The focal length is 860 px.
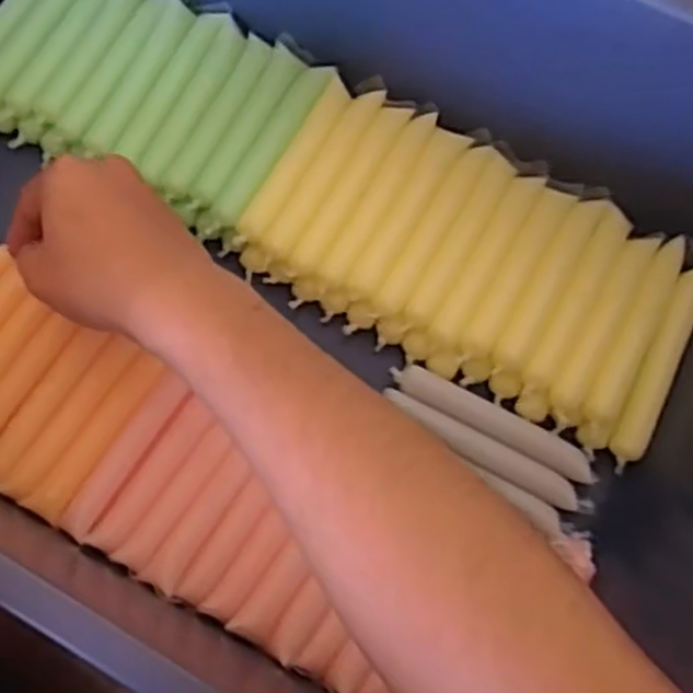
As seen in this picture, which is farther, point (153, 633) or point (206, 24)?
point (206, 24)

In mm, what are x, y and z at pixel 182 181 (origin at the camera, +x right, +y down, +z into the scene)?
(-93, -90, 475)

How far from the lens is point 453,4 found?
17.64 inches

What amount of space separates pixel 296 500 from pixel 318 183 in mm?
237

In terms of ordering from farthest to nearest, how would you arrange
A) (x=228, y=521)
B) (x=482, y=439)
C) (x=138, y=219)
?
1. (x=482, y=439)
2. (x=228, y=521)
3. (x=138, y=219)

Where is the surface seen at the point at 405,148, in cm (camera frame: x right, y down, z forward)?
(2.9, -10.7, 49.5)

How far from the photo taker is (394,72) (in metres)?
0.492

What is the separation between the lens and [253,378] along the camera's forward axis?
0.313m

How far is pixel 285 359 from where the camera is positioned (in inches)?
12.53

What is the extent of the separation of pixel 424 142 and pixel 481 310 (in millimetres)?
102

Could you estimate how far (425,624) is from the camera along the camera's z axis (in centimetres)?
25.9

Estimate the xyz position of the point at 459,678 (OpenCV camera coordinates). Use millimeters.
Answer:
(32, 98, 250)

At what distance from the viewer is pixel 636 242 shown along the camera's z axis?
1.615 ft

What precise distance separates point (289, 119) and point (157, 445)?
198 millimetres

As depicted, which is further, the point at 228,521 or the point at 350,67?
the point at 350,67

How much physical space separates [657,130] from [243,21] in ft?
0.758

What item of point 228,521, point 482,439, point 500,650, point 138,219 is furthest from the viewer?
point 482,439

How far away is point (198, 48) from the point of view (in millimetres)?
500

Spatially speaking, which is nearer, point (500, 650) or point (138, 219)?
point (500, 650)

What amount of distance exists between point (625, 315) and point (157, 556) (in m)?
0.272

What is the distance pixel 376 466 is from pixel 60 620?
0.409ft

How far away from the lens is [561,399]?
458mm

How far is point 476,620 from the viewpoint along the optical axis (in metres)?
0.252
